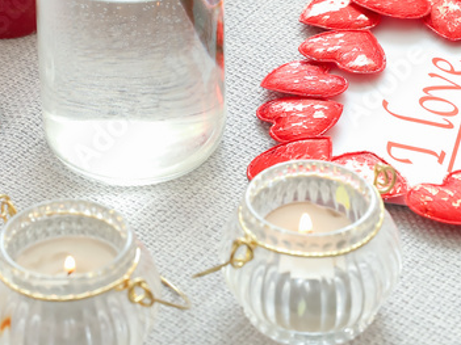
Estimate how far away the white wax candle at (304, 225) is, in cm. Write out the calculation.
Endpoints: (267, 220), (350, 221)
Actual size ≈ 4.1 cm
Size in the image = √((350 − 267)² + (221 − 220)²) = 83 px
Focal length ≈ 1190 px
Depth = focal length × actual size / size in the image = 1190 × 4.1 / 83 = 58.8 cm
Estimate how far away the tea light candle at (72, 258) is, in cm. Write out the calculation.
Endpoints: (16, 258), (116, 253)
Actual size ≈ 4.8 cm
Size in the image = √((116 − 16)² + (258 − 253)²) = 100 px
Depth = focal length × actual size / size in the image = 1190 × 4.8 / 100 = 57.1 cm
